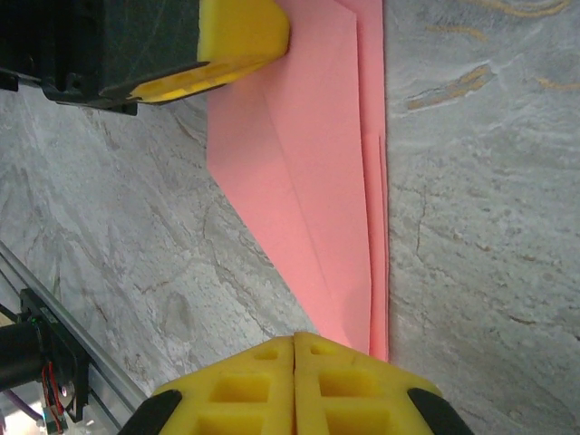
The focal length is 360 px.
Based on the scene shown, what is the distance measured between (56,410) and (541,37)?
0.454 m

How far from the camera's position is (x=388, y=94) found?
0.375 ft

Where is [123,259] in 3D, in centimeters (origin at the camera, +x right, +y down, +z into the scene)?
(-12.1, 3.0, 25.3)

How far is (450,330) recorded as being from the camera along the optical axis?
105mm

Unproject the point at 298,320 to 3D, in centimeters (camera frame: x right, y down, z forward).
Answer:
(0.3, 4.2, 14.5)

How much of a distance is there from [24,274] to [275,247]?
467mm

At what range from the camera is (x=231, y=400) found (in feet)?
0.239

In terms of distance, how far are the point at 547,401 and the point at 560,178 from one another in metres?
0.057

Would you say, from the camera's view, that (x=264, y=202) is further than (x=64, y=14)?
Yes

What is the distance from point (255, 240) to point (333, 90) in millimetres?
73

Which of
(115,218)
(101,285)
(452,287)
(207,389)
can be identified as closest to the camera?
(207,389)

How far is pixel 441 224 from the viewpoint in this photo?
0.346 ft

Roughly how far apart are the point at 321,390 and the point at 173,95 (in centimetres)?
13.0

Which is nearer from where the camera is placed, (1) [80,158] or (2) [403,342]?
(2) [403,342]

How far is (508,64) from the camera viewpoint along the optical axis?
92 mm

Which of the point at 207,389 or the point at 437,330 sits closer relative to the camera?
the point at 207,389

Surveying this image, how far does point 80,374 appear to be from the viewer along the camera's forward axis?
0.316 metres

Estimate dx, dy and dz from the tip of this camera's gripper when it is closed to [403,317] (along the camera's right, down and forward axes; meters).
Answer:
(0.036, -0.003, 0.022)

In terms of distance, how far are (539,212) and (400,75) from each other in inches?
2.23

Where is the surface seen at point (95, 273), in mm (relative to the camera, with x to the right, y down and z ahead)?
(-162, 46, 291)

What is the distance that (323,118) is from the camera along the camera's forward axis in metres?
0.131

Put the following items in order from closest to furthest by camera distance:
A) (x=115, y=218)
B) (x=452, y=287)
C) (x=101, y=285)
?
(x=452, y=287) < (x=115, y=218) < (x=101, y=285)

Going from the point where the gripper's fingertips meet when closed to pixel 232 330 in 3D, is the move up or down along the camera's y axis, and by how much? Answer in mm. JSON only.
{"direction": "down", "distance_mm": 20}

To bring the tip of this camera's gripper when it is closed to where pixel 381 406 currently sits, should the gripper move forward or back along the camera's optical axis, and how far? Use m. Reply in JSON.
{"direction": "back", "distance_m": 0.035}

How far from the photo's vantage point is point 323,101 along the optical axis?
0.130 m

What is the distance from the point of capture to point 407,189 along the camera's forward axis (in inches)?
4.41

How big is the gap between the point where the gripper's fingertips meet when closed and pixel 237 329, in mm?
85
